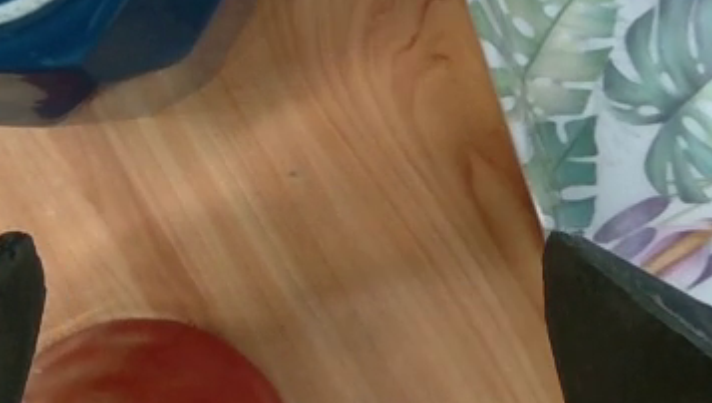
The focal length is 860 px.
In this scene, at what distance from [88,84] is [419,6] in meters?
0.12

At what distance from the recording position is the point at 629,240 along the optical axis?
24.2cm

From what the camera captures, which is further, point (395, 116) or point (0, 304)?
point (395, 116)

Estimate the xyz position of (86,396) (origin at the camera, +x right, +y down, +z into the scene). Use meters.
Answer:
(-0.059, 0.042, 0.184)

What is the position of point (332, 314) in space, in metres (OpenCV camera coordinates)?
(-0.007, 0.031, 0.242)

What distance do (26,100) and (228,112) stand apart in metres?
0.09

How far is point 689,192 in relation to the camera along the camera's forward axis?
9.48 inches

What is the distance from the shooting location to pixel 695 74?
235 millimetres

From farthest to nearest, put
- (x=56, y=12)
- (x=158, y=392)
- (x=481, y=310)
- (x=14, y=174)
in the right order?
(x=481, y=310)
(x=14, y=174)
(x=158, y=392)
(x=56, y=12)

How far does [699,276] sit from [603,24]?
0.07 metres

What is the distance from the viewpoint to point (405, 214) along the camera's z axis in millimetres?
240

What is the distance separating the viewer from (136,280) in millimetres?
234

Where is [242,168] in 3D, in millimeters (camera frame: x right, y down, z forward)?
(-31, -9, 233)

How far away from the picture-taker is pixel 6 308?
0.425 ft

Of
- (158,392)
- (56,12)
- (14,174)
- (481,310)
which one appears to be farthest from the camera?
(481,310)

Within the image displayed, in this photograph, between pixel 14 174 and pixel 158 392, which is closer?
pixel 158 392

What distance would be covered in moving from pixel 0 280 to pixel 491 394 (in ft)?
0.53

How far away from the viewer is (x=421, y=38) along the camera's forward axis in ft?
0.76

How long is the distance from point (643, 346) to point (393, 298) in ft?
0.45

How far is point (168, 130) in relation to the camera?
0.23 meters

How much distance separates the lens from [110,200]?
9.05 inches

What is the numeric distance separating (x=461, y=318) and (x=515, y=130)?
59 mm
